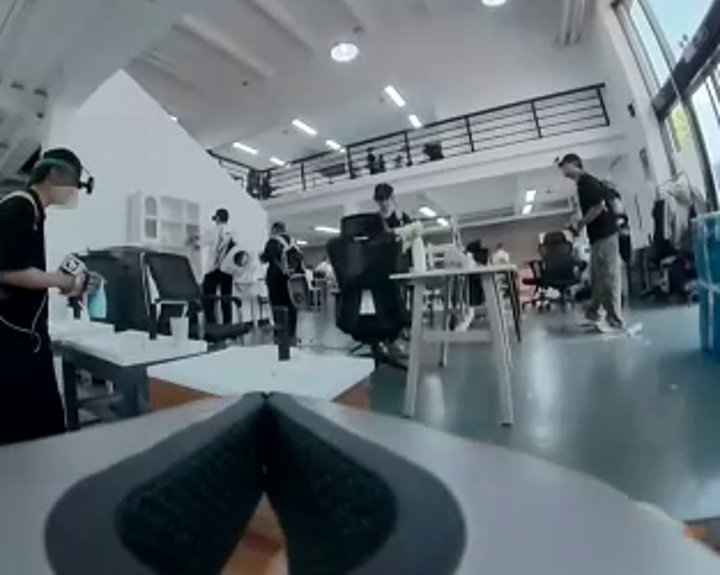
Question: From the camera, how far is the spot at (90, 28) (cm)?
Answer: Its depth is about 156.3 centimetres.

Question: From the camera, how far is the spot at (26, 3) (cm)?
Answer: Its depth is about 110.8 centimetres.

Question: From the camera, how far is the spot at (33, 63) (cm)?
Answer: Its depth is about 167.1 centimetres.

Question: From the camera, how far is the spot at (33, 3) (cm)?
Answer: Its depth is about 113.8 centimetres.

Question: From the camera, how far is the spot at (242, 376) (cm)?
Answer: Its depth is about 101.3 centimetres.

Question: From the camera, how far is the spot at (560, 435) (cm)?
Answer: Its depth is about 151.2 centimetres.

